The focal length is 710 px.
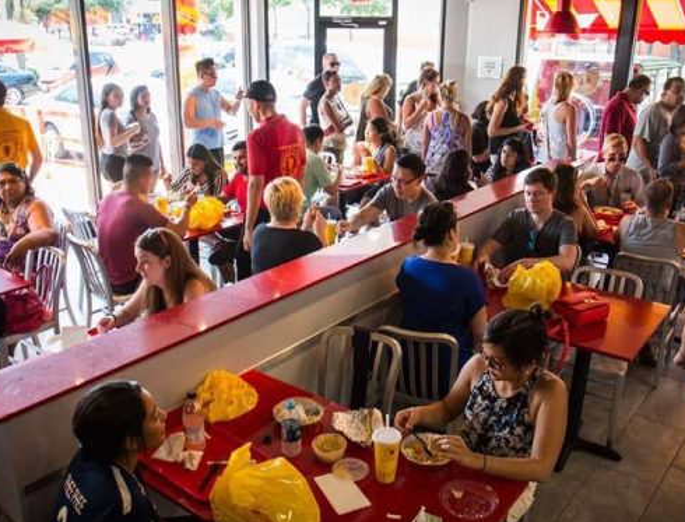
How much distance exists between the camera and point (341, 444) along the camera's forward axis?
2531mm

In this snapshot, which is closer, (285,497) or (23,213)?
(285,497)

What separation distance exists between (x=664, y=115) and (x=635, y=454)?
13.9 feet

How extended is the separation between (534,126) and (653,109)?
82.8 inches

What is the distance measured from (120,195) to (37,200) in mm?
542

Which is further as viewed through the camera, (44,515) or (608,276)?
(608,276)

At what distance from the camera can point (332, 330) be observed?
338 centimetres

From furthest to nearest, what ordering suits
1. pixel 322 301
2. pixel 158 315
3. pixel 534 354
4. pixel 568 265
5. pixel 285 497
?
pixel 568 265 → pixel 322 301 → pixel 158 315 → pixel 534 354 → pixel 285 497

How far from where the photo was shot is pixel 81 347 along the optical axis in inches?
106

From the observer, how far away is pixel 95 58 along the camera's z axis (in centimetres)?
780

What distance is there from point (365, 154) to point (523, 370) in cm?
488

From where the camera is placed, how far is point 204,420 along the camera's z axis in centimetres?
269

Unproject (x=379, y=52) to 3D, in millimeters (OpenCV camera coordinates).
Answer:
(504, -2843, 9838)

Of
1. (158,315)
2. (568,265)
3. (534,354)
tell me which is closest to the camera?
(534,354)

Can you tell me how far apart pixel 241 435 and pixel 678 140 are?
5857 mm

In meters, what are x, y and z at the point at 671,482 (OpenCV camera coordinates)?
(1.72, 1.15, 3.73)

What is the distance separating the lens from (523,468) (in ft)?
7.96

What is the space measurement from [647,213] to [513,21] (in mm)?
5402

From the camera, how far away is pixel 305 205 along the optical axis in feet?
18.8

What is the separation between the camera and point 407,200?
16.3 ft

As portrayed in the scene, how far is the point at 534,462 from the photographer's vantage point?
2454mm

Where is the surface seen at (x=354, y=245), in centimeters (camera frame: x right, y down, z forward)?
(7, -8, 395)
